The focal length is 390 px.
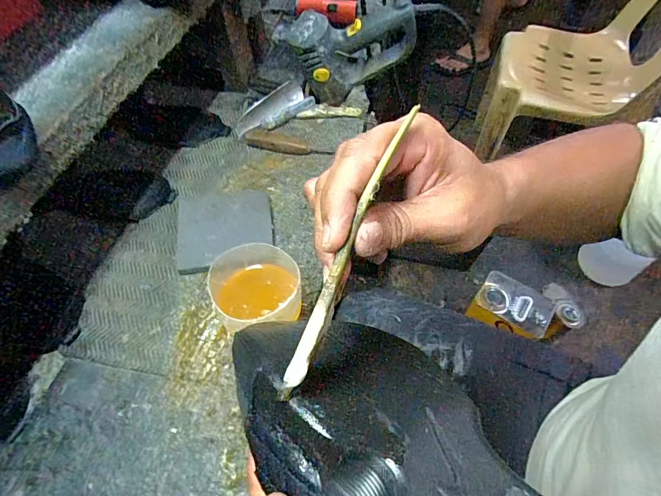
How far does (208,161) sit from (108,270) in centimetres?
21.3

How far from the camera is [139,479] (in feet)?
1.27

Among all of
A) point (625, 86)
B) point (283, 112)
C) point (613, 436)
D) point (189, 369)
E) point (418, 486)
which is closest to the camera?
point (418, 486)

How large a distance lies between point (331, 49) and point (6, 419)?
25.06 inches

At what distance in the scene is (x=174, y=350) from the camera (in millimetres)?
448

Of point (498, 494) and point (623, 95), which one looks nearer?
point (498, 494)

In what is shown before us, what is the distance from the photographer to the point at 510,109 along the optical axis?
1.02 meters

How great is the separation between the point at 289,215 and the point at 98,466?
34.2cm

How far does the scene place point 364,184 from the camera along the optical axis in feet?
0.56

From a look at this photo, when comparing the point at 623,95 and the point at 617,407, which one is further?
the point at 623,95

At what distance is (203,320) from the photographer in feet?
1.51

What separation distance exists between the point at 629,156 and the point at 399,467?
314 millimetres

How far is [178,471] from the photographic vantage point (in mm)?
387

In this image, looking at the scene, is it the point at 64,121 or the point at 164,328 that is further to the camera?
the point at 164,328

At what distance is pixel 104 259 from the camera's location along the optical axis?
52.7cm

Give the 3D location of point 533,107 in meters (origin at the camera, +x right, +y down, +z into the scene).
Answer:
(0.512, -0.354, 0.962)

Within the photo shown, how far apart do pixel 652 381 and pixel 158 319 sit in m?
0.47

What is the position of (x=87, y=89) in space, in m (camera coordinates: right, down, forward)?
(-0.248, -0.162, 0.414)

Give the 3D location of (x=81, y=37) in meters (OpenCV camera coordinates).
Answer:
(-0.280, -0.238, 0.457)

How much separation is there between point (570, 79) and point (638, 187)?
905mm

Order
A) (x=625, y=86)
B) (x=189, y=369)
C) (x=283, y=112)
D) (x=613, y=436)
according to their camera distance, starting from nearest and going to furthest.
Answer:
(x=613, y=436) → (x=189, y=369) → (x=283, y=112) → (x=625, y=86)

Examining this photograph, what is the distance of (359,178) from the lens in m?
0.17

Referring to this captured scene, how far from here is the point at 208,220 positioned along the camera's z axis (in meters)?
0.53
